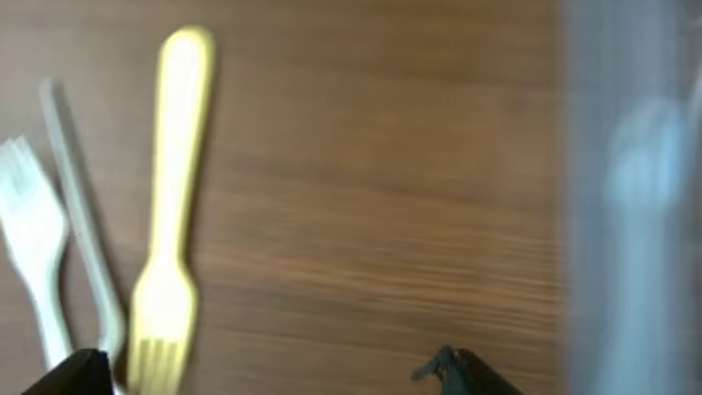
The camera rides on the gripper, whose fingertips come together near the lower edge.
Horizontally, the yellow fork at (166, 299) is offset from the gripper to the left.
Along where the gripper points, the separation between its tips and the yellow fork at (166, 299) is 16 centimetres.
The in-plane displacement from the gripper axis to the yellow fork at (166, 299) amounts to 5 centimetres to the left and 11 centimetres down.
